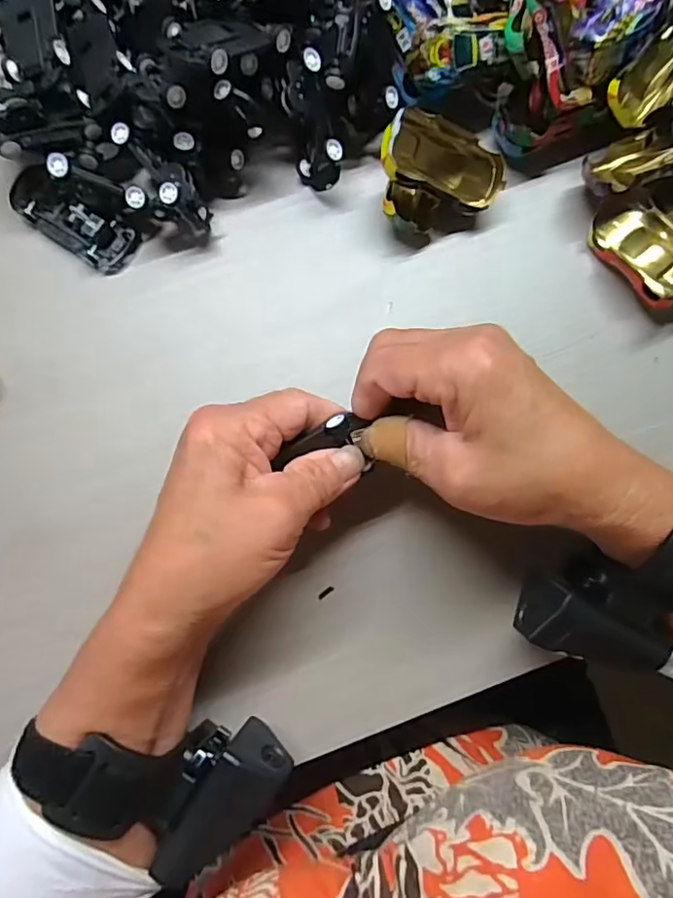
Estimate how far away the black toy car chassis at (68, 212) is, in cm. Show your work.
Edges: (14, 179), (132, 258)
True size ≈ 7.2 cm
Apparent size = sqrt((132 - 14)^2 + (258 - 179)^2) = 142 px
Focal length ≈ 560 px
Distance from the camera = focal length * true size / apparent size = 560 * 7.2 / 142 = 28.4 cm
